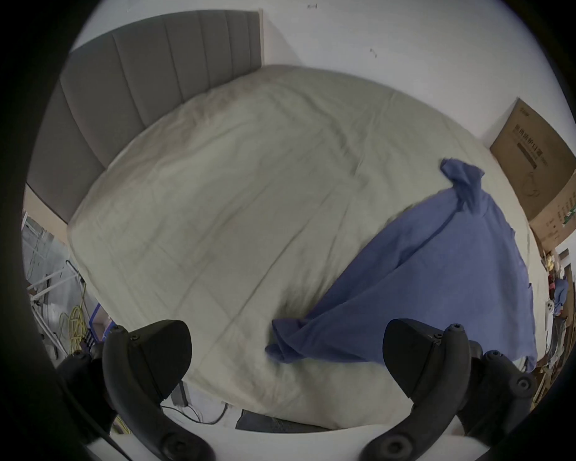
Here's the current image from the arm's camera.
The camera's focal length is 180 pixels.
What depth would a depth sensor at the camera report for the surface at (360,151) (cm)? 27.1
Guess how far the surface at (232,378) is from the lens. I need it in cm. 11.5
Is the distance from the camera to the surface at (284,363) smaller than the distance from the camera to the surface at (164,363)? No
distance the surface at (323,281) and the surface at (357,205)
I need it in cm. 10.7
Camera distance of the surface at (357,205) (cm)? 21.1
i need the depth for the surface at (204,288)
I need it in cm. 15.5
